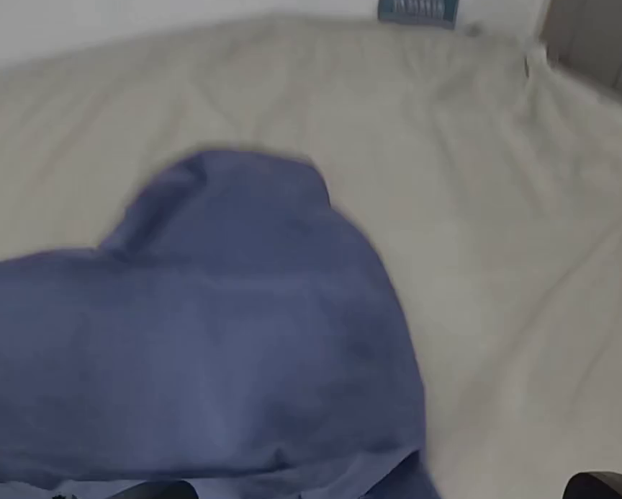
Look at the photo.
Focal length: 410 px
checking depth order, the point at x=299, y=338 or the point at x=343, y=245 nearer the camera?
a: the point at x=299, y=338
b: the point at x=343, y=245
a
Which is farther from the spot the photo was taken from, the point at x=271, y=94 or the point at x=150, y=469?
a: the point at x=271, y=94
b: the point at x=150, y=469
a
Measured from the camera, is the point at x=210, y=83 farther than the point at x=500, y=185?
a: Yes
b: No
a
I want to know how far the point at x=97, y=306 is from the camera.
a: 27.5 cm
b: 18.9 cm
a
